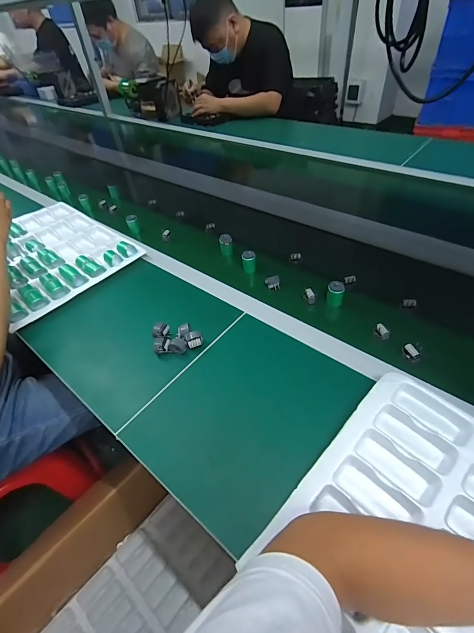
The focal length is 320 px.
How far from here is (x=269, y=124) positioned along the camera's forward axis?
1.48 m

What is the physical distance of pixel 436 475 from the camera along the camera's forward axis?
0.37 meters

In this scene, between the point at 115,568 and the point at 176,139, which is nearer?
the point at 115,568

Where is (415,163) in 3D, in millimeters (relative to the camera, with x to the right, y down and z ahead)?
(1050, -898, 1885)

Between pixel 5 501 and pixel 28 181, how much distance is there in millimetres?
1050

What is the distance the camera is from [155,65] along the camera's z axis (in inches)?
79.36

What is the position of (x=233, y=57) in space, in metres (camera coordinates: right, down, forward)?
(-0.014, -1.164, 1.446)

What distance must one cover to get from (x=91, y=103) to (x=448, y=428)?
2.46 m

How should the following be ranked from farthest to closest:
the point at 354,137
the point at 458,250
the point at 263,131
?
the point at 263,131
the point at 354,137
the point at 458,250

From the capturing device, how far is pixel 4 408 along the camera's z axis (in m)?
0.64

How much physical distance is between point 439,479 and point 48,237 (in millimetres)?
930

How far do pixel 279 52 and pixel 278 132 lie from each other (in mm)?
355

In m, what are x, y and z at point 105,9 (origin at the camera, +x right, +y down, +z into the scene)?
(-0.726, -1.692, 1.769)

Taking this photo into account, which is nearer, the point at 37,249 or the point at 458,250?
the point at 458,250

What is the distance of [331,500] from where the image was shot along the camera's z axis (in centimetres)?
37.3

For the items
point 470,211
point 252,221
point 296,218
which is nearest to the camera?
point 296,218

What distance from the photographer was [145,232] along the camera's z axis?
2.816 ft

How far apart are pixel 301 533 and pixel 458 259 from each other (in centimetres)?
66.5

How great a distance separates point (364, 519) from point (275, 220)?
818mm

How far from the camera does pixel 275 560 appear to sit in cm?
26.1

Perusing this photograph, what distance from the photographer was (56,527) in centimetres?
79.7

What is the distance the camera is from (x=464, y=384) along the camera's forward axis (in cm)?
51.0

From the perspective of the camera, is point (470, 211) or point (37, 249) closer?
point (37, 249)
